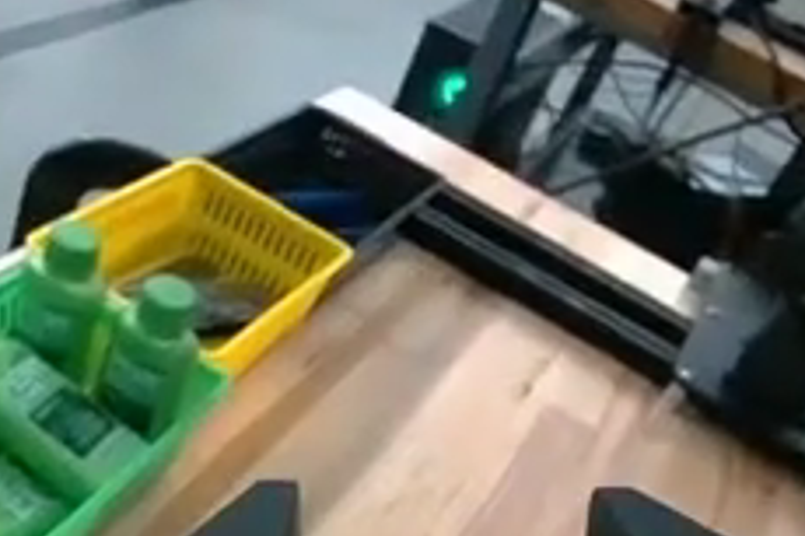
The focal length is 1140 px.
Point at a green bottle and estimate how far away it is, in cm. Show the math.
Pixel: (155, 348)
Endpoints: (126, 420), (180, 279)
Size in pixels = √((180 − 126)² + (420 − 279)²) = 151 px
Physical size ≈ 6.5 cm
Depth = focal length × physical size / size in pixels = 1140 × 6.5 / 151 = 49.1 cm
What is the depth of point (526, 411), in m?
0.678
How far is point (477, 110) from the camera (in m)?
1.975
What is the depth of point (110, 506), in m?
0.450
